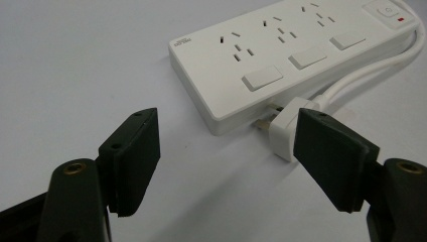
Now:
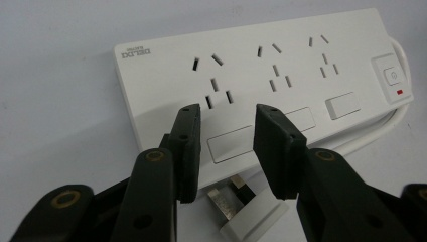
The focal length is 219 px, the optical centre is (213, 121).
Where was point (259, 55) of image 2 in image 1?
[265, 25]
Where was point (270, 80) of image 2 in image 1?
[278, 37]
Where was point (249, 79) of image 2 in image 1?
[262, 39]
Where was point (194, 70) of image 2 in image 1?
[222, 42]
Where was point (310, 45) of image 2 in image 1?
[303, 11]
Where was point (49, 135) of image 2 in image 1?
[138, 108]
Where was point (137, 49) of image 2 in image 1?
[183, 40]
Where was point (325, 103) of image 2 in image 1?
[330, 41]
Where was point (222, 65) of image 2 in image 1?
[239, 36]
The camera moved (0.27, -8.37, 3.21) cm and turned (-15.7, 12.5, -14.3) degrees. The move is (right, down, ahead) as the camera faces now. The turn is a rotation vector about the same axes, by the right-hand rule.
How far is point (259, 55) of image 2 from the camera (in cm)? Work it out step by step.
In image 1: (265, 25)
Lens distortion: small
With the camera's turn undone = (265, 25) rotated by (15.7, -12.5, 14.3) degrees = (254, -39)
Shift in y = -39 − 55 = -94 px
Pixels from centre = -39 − 121 = -160 px
Depth = (focal length × move down − pixels from centre × move ahead) / shift = (219 × (-8.37) − (-160) × 3.21) / (-94) = (-1833.03 − (-513.6)) / (-94) = -1319.43 / (-94) = 14.0 cm
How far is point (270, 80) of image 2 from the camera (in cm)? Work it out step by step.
In image 1: (278, 37)
Lens distortion: small
With the camera's turn undone = (278, 37) rotated by (15.7, -12.5, 14.3) degrees = (262, -19)
Shift in y = -19 − 80 = -99 px
Pixels from centre = -19 − 121 = -140 px
Depth = (focal length × move down − pixels from centre × move ahead) / shift = (219 × (-8.37) − (-140) × 3.21) / (-99) = (-1833.03 − (-449.4)) / (-99) = -1383.63 / (-99) = 14.0 cm
